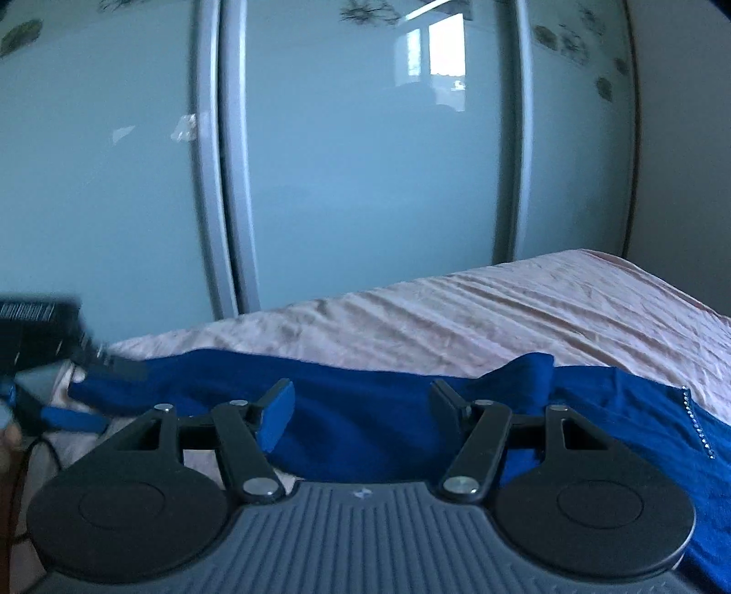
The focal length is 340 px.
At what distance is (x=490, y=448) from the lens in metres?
0.069

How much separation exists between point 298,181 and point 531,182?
0.639 metres

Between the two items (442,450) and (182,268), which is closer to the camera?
(442,450)

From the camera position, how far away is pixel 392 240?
76.8 centimetres

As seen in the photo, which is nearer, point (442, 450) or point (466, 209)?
point (442, 450)

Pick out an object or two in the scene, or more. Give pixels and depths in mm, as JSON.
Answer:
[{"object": "sleeve", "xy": [366, 411], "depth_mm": 225}]

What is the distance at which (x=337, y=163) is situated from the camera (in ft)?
2.113

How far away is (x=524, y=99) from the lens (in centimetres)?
69.3

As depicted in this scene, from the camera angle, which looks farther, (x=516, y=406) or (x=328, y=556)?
(x=516, y=406)

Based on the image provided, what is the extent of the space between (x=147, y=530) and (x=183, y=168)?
63.8 centimetres

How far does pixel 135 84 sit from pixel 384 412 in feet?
2.200

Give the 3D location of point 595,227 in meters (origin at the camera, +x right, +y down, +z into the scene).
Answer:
(0.863, -0.303, 1.047)

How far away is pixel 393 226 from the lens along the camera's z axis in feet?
2.471

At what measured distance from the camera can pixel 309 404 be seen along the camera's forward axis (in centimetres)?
22.8

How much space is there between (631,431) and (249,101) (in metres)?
0.718

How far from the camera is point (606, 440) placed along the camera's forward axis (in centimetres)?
6.5

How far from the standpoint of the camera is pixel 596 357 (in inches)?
11.02

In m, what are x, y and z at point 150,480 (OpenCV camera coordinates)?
(-0.042, 0.034, 0.050)
